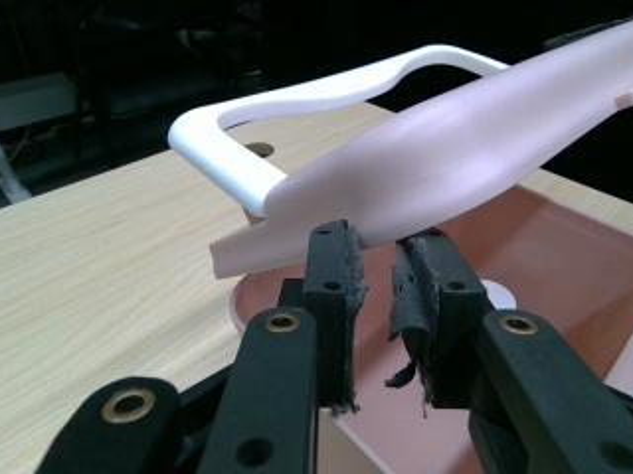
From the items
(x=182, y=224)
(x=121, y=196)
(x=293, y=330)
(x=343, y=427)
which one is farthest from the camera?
(x=121, y=196)

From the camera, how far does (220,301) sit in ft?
1.259

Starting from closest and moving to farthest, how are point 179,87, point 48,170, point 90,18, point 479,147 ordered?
1. point 479,147
2. point 90,18
3. point 179,87
4. point 48,170

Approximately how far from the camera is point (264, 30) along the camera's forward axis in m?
1.539

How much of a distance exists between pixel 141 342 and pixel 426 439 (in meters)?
0.229

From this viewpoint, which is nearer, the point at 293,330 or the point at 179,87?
the point at 293,330

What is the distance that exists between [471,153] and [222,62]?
67.71 inches

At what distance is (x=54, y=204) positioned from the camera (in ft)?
1.648

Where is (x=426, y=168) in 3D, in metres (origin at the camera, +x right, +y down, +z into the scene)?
(0.024, -0.015, 0.093)

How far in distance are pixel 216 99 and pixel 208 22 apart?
0.228 m

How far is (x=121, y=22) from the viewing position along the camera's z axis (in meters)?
1.159

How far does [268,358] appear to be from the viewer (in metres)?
0.063

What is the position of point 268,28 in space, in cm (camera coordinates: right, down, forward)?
(-16.9, -73.8, 152.3)

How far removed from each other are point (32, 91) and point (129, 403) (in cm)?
177.5

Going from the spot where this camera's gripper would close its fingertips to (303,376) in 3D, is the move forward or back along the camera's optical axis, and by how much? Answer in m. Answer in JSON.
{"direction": "back", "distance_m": 0.052}

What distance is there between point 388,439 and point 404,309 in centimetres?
23.4

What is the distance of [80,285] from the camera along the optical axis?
1.314 ft

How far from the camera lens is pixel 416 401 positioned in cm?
30.5

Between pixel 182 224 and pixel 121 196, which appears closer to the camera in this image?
pixel 182 224

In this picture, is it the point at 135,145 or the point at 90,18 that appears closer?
the point at 90,18

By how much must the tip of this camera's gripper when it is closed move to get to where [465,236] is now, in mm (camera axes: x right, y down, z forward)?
(106, -3, 233)

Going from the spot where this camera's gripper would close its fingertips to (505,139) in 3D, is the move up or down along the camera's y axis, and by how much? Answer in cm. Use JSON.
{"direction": "up", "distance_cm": 2.5}

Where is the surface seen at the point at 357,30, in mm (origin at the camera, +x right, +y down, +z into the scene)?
(123, -622, 1282)

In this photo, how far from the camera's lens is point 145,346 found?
34.6 centimetres

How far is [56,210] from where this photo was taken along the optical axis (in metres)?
0.495

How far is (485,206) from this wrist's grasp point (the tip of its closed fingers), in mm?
238

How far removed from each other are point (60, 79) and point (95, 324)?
149.6 centimetres
